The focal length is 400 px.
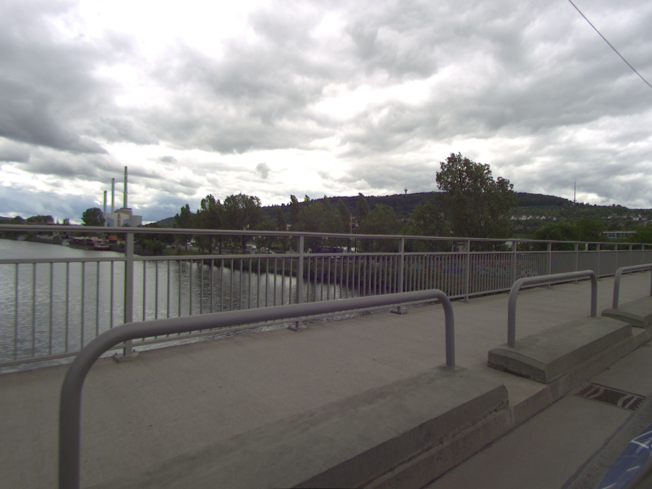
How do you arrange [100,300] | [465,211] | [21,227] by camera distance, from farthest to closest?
[465,211], [100,300], [21,227]

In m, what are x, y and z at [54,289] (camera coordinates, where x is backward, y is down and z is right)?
(-3.70, 0.40, -2.51)

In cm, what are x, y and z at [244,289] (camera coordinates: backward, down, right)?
(-502, 54, -102)

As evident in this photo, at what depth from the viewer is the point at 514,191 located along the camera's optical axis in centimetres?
7946

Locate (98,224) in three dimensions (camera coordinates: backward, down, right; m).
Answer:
(-3.92, -0.19, -2.23)

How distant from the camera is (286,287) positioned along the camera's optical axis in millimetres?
5489

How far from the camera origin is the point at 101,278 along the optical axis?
393cm

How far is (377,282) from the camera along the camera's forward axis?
6.59 metres

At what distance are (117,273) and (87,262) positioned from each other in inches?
11.7

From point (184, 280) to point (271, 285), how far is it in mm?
1090

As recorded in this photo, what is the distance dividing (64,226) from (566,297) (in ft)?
32.4

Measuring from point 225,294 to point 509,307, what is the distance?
5653mm

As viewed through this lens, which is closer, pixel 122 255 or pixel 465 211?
pixel 122 255

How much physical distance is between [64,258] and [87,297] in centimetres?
42

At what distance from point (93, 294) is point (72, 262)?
0.34 metres

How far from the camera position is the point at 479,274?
8.97 metres

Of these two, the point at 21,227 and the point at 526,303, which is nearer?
the point at 21,227

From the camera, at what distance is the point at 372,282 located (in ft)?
21.8

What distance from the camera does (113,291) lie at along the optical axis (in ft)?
13.4

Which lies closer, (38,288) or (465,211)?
(38,288)

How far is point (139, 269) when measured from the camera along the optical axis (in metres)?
4.15

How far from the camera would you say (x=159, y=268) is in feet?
14.1

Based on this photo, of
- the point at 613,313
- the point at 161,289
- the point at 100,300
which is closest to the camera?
the point at 100,300
